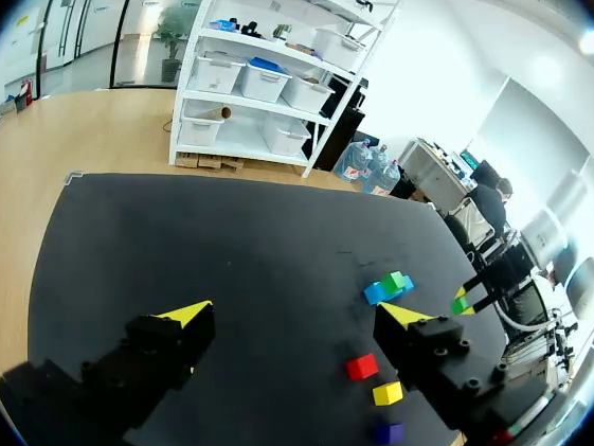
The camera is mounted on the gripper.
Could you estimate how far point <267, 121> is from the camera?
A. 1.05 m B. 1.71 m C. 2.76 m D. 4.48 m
B.
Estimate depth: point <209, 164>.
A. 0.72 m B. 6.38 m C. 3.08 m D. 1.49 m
D.
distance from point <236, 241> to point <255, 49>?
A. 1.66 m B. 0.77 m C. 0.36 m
A.
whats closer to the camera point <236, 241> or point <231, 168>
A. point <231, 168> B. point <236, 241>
B.
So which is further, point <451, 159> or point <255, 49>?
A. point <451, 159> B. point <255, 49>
A.
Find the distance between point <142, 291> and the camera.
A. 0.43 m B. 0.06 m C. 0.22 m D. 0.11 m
C.
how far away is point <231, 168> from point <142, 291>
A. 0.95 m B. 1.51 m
B.
